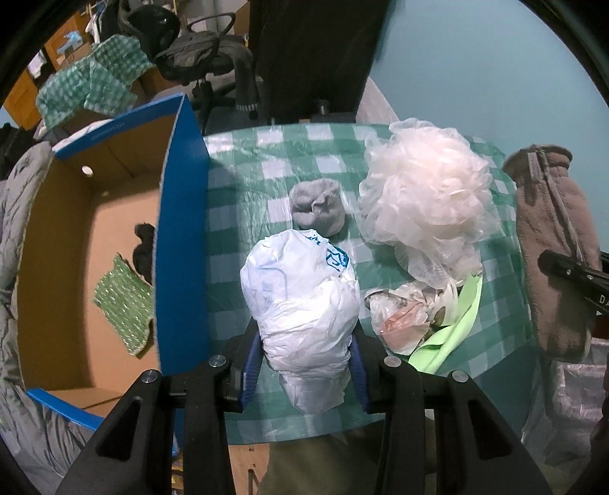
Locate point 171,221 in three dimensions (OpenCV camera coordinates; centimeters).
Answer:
(-9.6, -2.6, 15.0)

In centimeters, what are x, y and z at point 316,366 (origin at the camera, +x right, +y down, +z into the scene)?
(0.5, 4.3, 8.5)

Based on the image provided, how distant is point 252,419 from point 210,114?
61.16 inches

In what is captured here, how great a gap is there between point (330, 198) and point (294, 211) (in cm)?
4.0

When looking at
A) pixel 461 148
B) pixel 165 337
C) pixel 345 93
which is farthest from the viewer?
pixel 345 93

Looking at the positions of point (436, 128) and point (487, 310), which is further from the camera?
point (487, 310)

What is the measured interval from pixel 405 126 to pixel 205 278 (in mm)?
270

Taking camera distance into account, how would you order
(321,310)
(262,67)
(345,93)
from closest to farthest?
(321,310) < (262,67) < (345,93)

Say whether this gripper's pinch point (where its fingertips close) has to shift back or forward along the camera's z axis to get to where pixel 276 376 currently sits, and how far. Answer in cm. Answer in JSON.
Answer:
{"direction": "forward", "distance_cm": 7.6}

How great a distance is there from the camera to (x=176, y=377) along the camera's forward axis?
0.228ft

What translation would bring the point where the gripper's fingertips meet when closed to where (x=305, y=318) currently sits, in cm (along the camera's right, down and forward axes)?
(0.1, -1.3, -4.9)

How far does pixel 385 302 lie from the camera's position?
21.8 centimetres

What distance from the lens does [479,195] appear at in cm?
16.9

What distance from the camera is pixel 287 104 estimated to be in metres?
0.958

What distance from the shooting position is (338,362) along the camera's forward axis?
88 mm

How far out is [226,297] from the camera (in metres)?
0.227

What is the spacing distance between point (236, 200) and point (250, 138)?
10.2cm

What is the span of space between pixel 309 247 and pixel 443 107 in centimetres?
69.7

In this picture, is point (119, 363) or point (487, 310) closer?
point (119, 363)

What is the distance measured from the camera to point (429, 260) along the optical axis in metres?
0.196

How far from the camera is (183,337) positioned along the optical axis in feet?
0.472

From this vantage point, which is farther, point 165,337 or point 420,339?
point 420,339

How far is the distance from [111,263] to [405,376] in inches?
12.65

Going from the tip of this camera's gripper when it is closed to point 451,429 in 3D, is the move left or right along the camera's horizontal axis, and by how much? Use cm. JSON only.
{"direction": "right", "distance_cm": 4.5}

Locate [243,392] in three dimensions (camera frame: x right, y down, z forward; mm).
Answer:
(-20, 45, 67)

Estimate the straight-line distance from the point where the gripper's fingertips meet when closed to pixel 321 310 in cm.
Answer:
5.1

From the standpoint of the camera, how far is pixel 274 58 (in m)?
0.680
